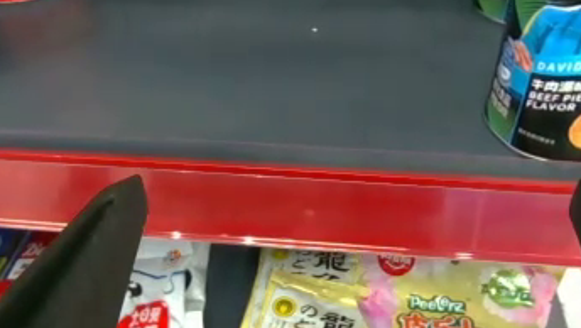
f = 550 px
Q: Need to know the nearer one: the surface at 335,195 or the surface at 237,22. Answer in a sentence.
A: Pretty sure it's the surface at 335,195.
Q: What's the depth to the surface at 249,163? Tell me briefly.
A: Somewhere near 262mm.
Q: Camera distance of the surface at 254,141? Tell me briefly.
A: About 267mm from the camera.
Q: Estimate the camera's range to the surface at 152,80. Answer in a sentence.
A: The depth is 316mm.
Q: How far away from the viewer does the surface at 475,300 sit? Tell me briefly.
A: Around 475mm.
